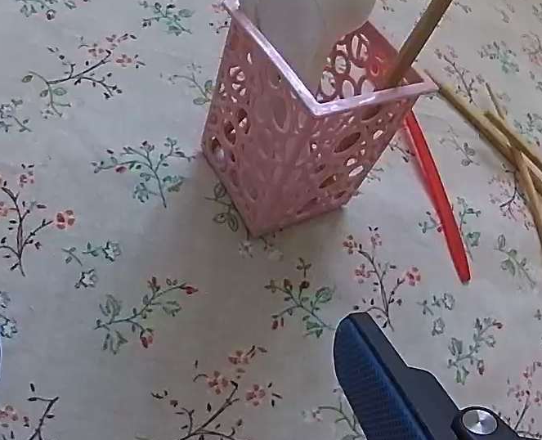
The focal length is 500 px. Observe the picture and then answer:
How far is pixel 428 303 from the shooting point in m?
0.296

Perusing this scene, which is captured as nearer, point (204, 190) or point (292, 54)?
point (292, 54)

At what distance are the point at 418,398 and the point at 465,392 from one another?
22.7 cm

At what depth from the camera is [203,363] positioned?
0.791ft

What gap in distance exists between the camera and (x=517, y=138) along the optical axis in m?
0.365

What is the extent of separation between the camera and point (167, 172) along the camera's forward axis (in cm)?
27.6

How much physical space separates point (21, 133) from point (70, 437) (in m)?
0.167

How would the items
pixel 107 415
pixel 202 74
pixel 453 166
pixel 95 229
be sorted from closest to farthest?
1. pixel 107 415
2. pixel 95 229
3. pixel 202 74
4. pixel 453 166

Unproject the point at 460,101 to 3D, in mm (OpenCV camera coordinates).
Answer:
(158, -92, 384)

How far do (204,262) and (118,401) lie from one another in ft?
0.276

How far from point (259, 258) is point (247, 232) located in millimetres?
16

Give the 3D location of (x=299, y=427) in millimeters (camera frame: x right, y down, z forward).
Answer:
(18, 105, 243)

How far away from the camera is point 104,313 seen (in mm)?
234

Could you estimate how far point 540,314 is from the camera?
32.3 cm

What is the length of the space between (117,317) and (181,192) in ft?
0.256

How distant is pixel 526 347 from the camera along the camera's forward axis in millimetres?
308

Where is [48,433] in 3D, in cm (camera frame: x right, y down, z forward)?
(-9.8, 10.1, 20.2)

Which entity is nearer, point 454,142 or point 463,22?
point 454,142

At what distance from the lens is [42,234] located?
238mm

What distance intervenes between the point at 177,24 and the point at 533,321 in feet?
1.071

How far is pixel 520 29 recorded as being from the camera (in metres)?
0.474

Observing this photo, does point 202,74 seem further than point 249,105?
Yes

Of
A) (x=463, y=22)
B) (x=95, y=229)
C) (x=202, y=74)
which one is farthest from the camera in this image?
(x=463, y=22)
